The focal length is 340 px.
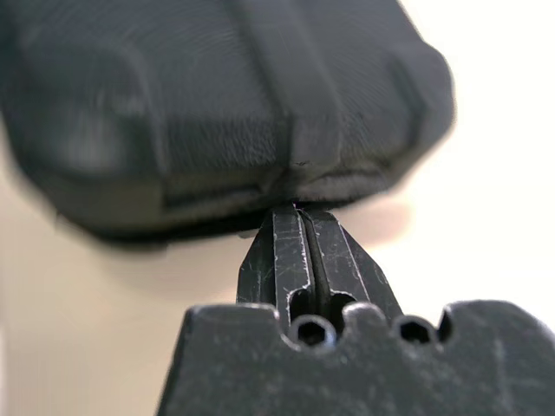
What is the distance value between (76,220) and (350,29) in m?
0.090

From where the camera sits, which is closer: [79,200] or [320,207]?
[79,200]

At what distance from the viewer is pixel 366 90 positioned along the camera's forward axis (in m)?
0.086

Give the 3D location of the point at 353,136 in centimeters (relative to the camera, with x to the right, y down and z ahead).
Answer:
(1.8, -1.6, 8.3)

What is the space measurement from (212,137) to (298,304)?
3.9 cm

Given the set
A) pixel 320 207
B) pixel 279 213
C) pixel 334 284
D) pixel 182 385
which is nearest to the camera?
pixel 182 385

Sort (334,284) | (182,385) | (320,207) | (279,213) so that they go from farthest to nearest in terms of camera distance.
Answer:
(320,207) → (279,213) → (334,284) → (182,385)

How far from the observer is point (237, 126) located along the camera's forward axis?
0.242ft

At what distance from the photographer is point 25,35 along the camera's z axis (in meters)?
0.073

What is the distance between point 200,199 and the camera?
83mm

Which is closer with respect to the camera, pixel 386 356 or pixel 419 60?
pixel 386 356

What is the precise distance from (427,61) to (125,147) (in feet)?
0.276

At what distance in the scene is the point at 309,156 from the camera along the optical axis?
7.8 centimetres

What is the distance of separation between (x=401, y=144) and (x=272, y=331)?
6.5 cm

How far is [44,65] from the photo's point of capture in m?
0.072

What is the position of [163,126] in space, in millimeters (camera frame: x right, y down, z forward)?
(-25, -17, 76)

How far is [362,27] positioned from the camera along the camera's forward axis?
97 mm

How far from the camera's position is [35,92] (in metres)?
0.071

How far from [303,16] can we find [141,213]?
6.5cm

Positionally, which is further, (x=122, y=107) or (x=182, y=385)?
(x=122, y=107)

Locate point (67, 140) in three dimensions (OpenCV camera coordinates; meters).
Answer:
(-0.044, -0.013, 0.072)

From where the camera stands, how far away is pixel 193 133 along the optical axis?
75 mm
